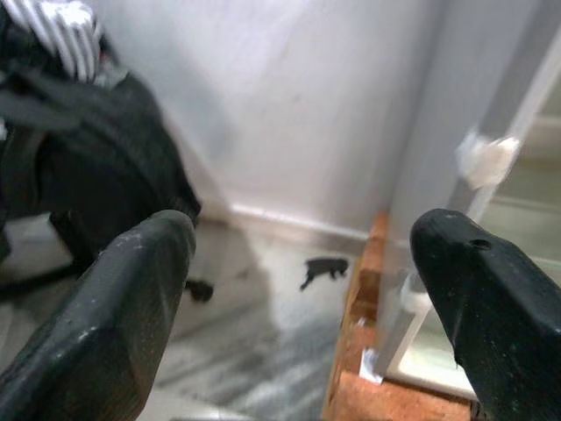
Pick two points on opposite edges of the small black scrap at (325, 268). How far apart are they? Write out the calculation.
True size ≈ 12.3 cm
Edge pixels: (306, 275), (347, 261)
Size in the image = √((347 − 306)² + (275 − 261)²) = 43 px
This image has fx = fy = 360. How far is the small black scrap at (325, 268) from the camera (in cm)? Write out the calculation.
Distance = focal length × true size ÷ size in the image = 360 × 12.3 ÷ 43 = 103.0 cm
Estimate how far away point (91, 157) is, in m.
0.47
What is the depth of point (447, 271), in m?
0.08
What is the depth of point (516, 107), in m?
0.24
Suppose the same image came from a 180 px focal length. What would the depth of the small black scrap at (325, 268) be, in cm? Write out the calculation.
Distance = focal length × true size ÷ size in the image = 180 × 12.3 ÷ 43 = 51.5 cm
